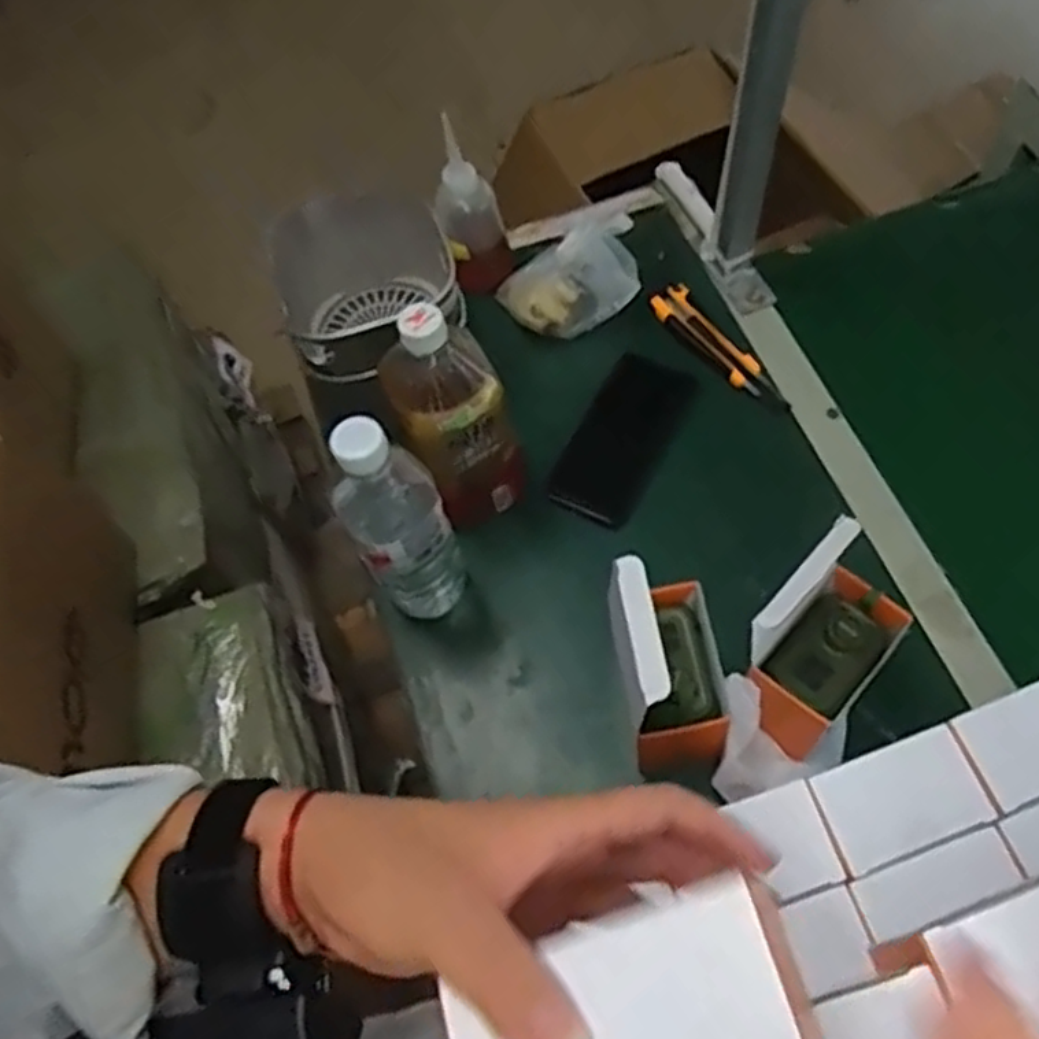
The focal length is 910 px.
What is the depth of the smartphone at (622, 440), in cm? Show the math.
Edges: (662, 365), (579, 514)
Actual size across the view ≈ 15.0 cm
Size in the image = √((662 − 579)² + (514 − 365)²) = 171 px
Depth = focal length × actual size / size in the image = 910 × 15.0 / 171 = 79.8 cm
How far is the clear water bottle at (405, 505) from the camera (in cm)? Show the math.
Edges: (337, 423), (450, 611)
Actual size across the view ≈ 15.6 cm
Size in the image = √((450 − 337)² + (611 − 423)²) = 219 px
Depth = focal length × actual size / size in the image = 910 × 15.6 / 219 = 64.8 cm
